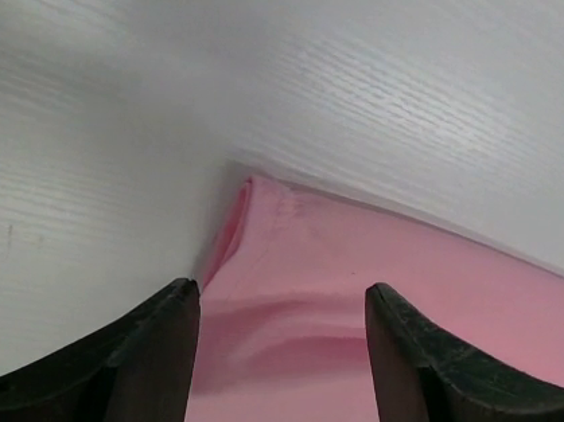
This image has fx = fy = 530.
From the viewpoint of this photo, the point at <354, 401> is 0.282 m away.
The point at <540, 284> sits 0.282 m from the camera.
The camera sees the point at <46, 62> at a depth of 0.192 m.
Relative to the camera, the point at <535, 136> sits at a depth of 0.247 m.
The point at <228, 219> lies at roughly 0.230 m from the camera.
